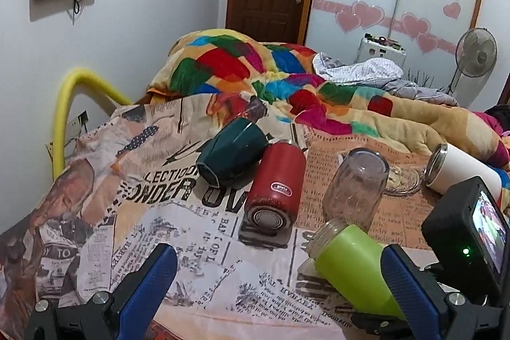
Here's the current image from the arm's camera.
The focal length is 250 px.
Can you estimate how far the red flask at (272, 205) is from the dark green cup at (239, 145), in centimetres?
Close to 10.2 cm.

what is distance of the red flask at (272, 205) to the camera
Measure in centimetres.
The red flask at (272, 205) sits about 25.0 cm away.

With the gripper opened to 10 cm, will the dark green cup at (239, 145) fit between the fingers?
yes

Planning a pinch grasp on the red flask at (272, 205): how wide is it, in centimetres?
Maybe 5.6 cm.

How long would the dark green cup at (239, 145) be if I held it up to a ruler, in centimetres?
around 10.0 cm

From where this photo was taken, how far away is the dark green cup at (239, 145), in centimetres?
Around 31.0 cm.

